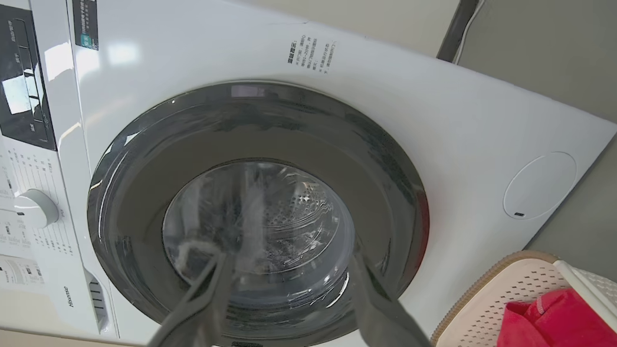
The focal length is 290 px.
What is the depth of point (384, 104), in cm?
32.5
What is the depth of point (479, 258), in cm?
45.4
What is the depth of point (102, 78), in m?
0.30
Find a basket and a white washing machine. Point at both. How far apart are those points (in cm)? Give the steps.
Basket: at (529, 273), depth ~ 36.6 cm
White washing machine: at (243, 130), depth ~ 31.2 cm
Offset in the image plane ~ 40.3 cm
Depth offset = 36.6 - 31.2 = 5.4 cm
Total distance = sqrt(offset in the image plane**2 + depth offset**2) = sqrt(40.3**2 + 5.4**2) = 40.7 cm
